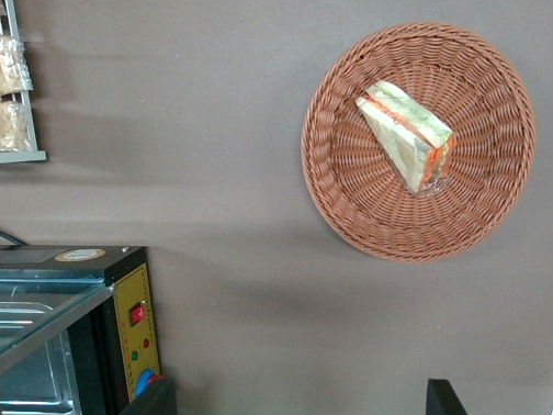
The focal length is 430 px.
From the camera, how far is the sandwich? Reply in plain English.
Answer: Looks like 47.6 cm.
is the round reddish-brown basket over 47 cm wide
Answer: no
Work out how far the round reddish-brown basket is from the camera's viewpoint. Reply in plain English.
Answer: I'd say 58.5 cm.
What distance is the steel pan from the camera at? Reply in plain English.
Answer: The camera is 59.2 cm from the steel pan.
